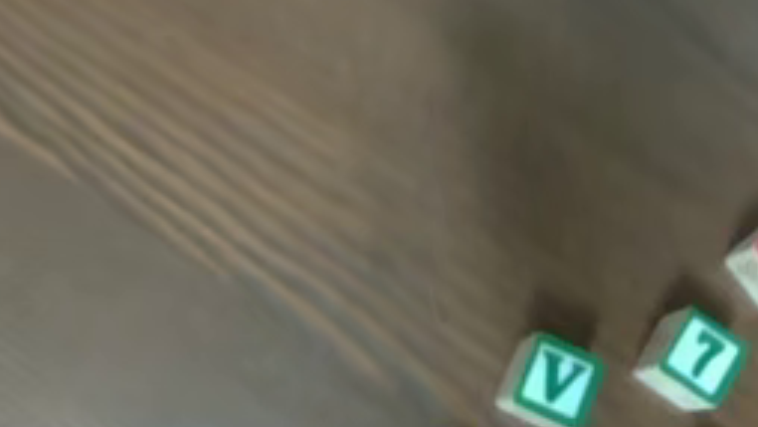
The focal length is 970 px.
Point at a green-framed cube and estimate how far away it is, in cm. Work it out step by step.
Position in the image: (690, 359)
Edges: (654, 336), (729, 385)
Size in pixels = sqrt((729 - 654)^2 + (385 - 336)^2) = 90 px
True size ≈ 3.4 cm
Depth = focal length * true size / size in pixels = 970 * 3.4 / 90 = 36.6 cm
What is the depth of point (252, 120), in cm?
41.5
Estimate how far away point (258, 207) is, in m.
0.406
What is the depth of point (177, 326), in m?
0.389
